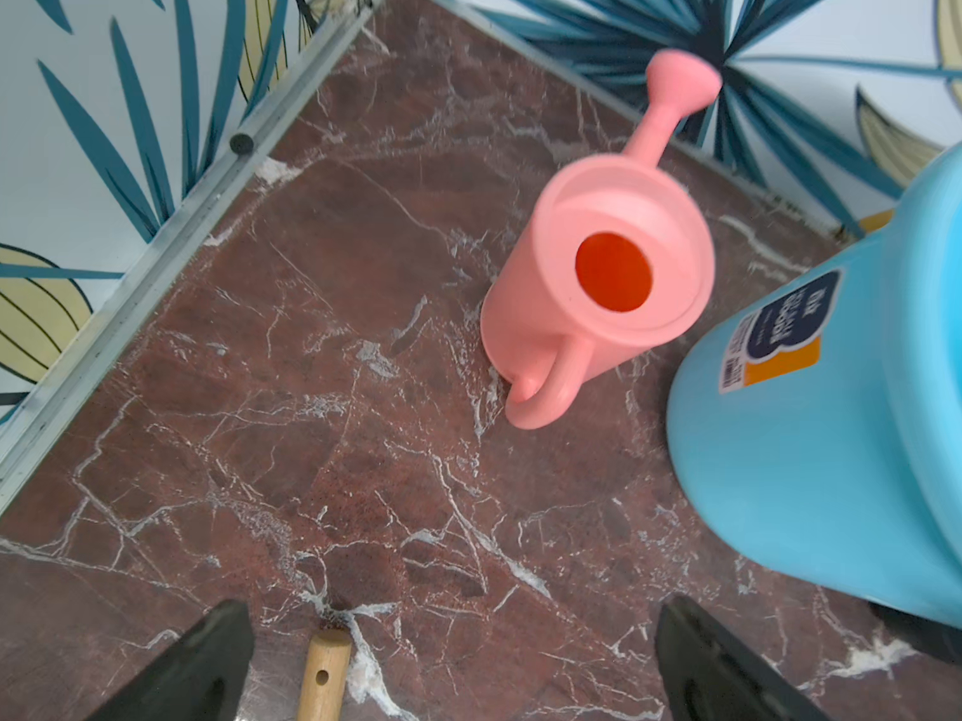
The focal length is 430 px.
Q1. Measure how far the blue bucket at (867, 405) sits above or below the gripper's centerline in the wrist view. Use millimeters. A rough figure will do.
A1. 6 millimeters up.

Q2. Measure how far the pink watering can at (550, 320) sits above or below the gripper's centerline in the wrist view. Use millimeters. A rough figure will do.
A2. 16 millimeters up.

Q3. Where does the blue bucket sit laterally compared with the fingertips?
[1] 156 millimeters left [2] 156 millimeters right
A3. [2]

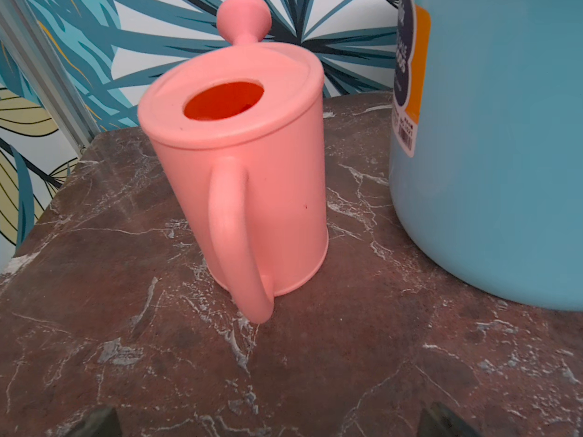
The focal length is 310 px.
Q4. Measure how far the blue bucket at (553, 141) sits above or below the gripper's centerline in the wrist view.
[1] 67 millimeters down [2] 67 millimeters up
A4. [2]

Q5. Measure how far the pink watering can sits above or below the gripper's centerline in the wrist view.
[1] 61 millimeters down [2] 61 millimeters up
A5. [2]

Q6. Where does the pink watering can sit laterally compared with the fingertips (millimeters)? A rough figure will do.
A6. 12 millimeters left.

